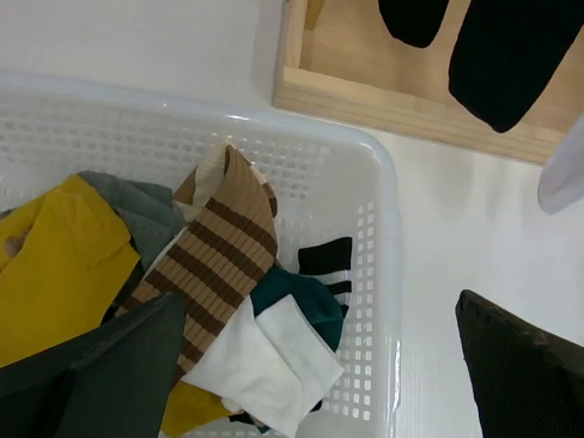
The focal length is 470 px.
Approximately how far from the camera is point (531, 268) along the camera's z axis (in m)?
0.481

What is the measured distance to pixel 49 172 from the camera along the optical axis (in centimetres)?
39.1

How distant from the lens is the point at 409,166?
1.577ft

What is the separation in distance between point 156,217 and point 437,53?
0.354m

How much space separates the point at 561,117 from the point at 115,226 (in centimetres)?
49.9

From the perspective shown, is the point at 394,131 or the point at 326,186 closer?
the point at 326,186

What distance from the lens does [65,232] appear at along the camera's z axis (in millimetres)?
339

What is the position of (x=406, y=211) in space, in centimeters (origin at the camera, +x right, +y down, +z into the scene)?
(11.5, -0.8, 46.7)

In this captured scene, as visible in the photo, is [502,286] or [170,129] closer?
[170,129]

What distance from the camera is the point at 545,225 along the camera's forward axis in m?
0.498

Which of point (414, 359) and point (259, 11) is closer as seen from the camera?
point (414, 359)

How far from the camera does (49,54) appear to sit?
431 millimetres

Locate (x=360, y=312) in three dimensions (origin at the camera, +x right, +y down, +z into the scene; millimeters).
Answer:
(52, 71, 348)

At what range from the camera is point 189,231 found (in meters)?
0.373

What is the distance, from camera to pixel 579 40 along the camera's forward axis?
573 mm

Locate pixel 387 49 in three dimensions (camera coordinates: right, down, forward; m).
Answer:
(0.103, -0.182, 0.507)

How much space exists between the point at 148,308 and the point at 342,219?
0.277 m

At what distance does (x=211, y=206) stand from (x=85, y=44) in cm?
20.7

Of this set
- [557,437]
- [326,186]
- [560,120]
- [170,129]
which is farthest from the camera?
[560,120]

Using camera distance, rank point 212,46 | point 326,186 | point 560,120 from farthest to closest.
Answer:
point 560,120 > point 212,46 > point 326,186

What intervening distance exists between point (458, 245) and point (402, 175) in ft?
0.303

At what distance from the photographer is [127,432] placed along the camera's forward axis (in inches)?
4.22

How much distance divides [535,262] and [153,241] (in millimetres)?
386
